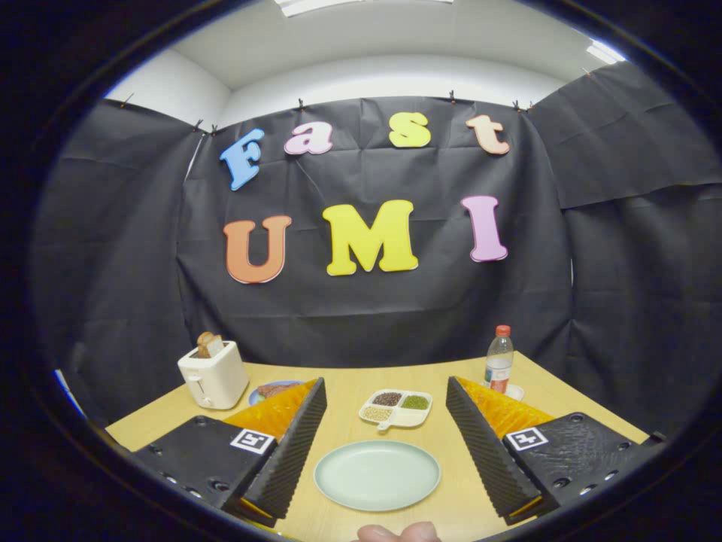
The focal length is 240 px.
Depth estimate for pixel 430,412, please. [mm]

Estimated at 463 millimetres.

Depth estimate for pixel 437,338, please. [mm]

Estimated at 906 millimetres.

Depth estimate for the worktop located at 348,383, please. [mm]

Estimated at 669 millimetres.

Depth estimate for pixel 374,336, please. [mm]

Estimated at 925 millimetres.

